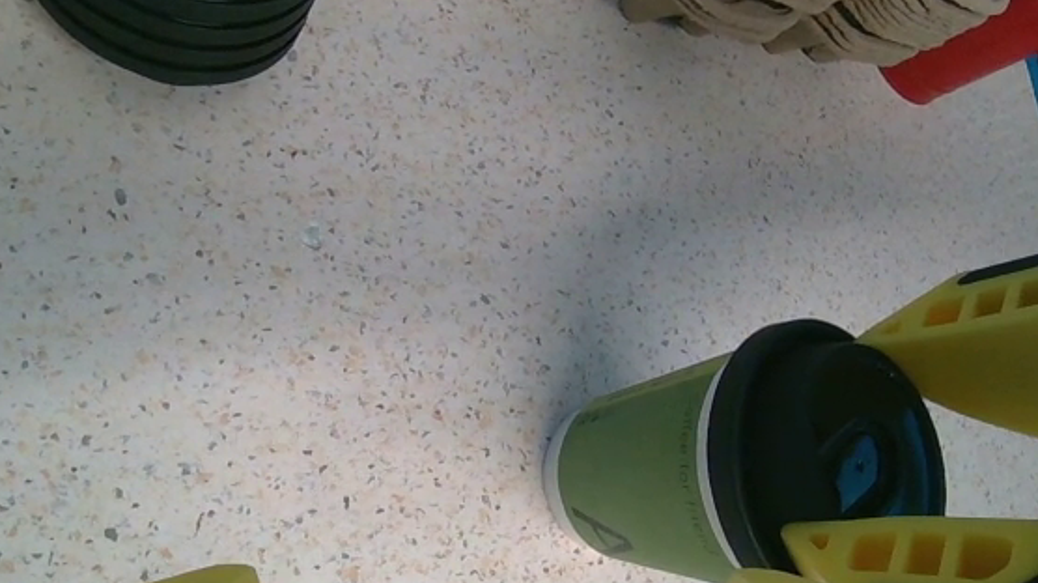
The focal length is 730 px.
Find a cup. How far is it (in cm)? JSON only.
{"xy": [678, 473], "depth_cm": 21.1}
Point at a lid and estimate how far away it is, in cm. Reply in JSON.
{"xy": [824, 436], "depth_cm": 19.4}
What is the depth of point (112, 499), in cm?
21.5
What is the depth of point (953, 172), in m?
0.513
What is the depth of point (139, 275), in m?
0.231
